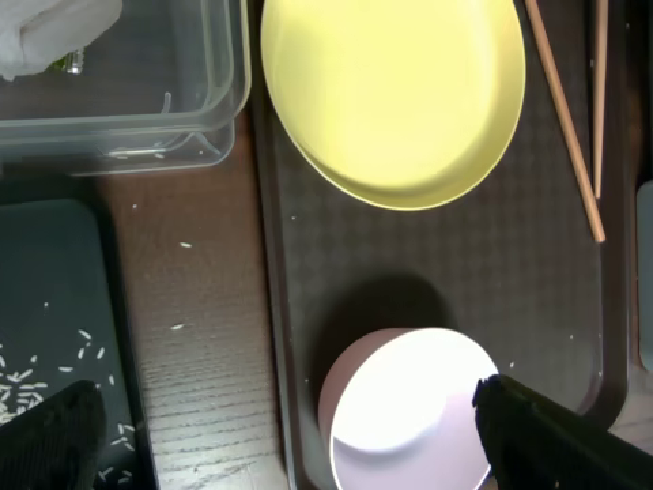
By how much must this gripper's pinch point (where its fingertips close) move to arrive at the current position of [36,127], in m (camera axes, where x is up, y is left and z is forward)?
(0.071, 0.082, 0.036)

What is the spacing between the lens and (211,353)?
0.257m

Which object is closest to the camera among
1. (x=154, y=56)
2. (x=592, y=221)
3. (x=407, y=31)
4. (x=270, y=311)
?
(x=154, y=56)

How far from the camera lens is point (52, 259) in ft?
0.711

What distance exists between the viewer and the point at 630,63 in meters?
0.381

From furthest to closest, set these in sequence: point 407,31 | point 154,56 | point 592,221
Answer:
point 592,221
point 407,31
point 154,56

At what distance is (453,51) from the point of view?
1.016 ft

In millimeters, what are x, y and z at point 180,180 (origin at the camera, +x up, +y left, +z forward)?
(36, 83, 243)

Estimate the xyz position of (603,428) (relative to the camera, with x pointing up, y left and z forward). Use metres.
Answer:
(-0.149, -0.224, 0.378)

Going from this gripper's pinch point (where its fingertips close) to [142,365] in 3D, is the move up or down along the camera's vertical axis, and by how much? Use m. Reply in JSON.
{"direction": "down", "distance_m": 0.034}

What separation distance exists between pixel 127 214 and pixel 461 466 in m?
0.259

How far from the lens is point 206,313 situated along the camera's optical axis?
0.254 m

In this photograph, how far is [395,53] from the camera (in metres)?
0.292

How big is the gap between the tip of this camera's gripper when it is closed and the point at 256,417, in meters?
0.194

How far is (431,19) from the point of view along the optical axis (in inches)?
11.87

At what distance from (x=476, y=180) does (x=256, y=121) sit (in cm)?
14.7

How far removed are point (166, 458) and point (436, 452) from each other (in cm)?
17.6

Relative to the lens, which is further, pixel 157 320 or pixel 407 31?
pixel 407 31

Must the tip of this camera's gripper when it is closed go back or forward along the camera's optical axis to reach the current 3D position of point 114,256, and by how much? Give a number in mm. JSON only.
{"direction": "forward", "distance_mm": 135}

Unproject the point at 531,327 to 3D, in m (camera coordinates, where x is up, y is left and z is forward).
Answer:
(-0.064, -0.157, 0.356)

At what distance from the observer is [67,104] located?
21.5 cm

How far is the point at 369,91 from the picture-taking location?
0.286 m

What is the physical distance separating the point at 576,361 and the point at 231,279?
294mm

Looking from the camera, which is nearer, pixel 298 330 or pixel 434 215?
pixel 298 330

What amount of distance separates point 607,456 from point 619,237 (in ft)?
1.264

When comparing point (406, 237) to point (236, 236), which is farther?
point (406, 237)

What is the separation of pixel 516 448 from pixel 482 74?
0.949 feet
